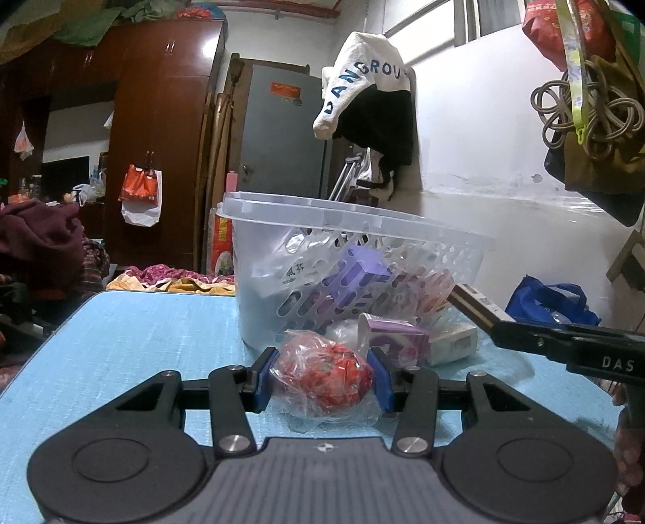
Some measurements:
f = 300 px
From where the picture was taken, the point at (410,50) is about 1194 millimeters away.
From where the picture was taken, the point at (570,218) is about 573 millimeters away.
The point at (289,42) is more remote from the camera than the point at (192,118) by 389 millimeters.
